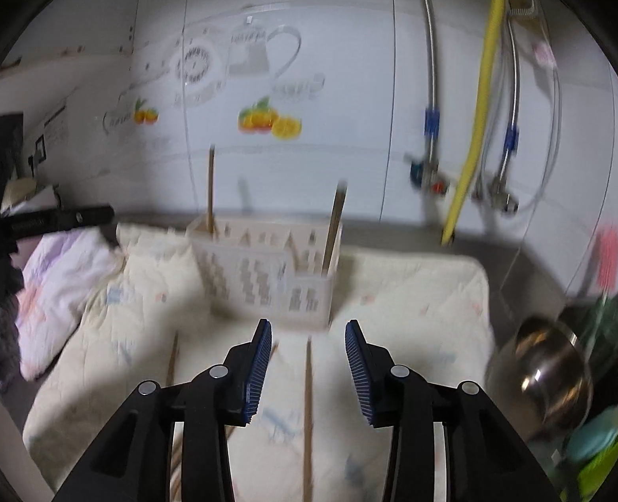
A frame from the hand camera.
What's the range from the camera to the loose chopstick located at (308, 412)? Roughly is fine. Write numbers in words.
Twenty-three centimetres.
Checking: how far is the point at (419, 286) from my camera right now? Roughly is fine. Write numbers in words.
Thirty-nine centimetres.
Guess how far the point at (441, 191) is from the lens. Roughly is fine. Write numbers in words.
Twenty-eight centimetres.
